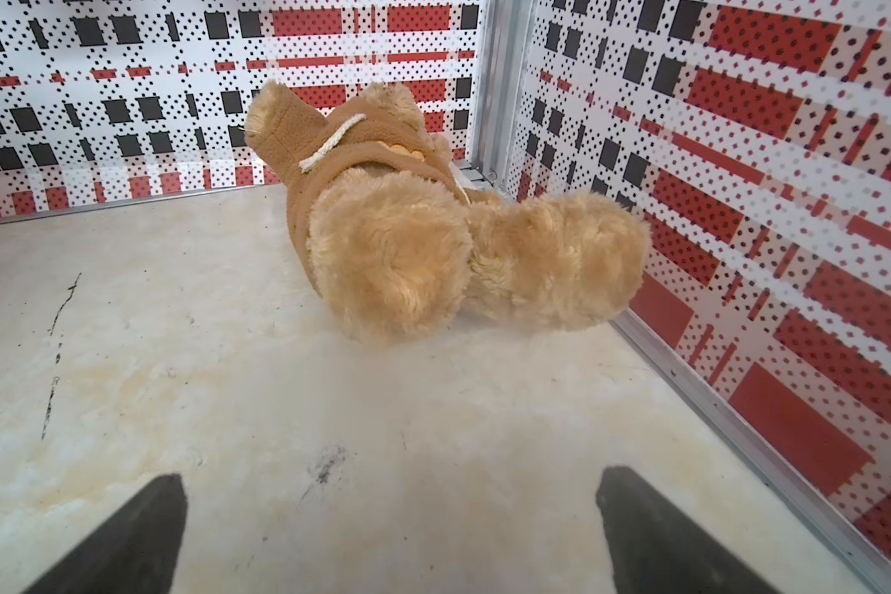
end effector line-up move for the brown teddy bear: Right: 0.8 centimetres; up: 2.1 centimetres
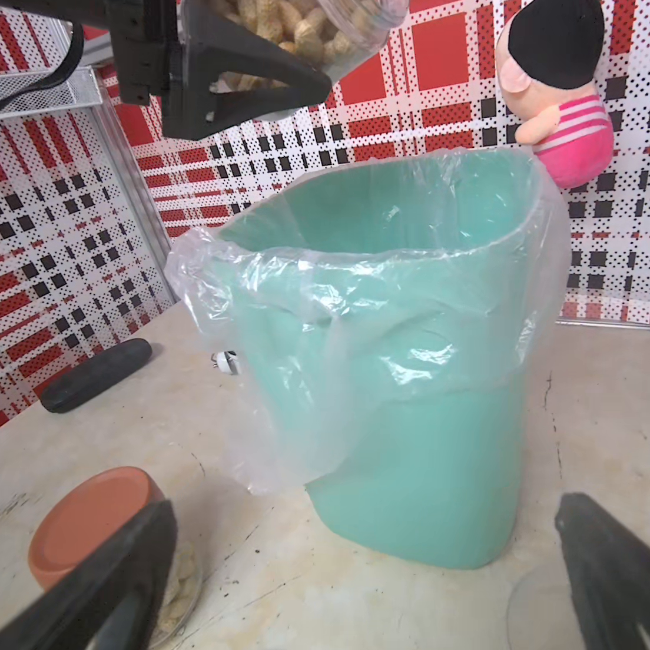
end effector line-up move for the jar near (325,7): Left: 2.0 centimetres; up: 12.4 centimetres
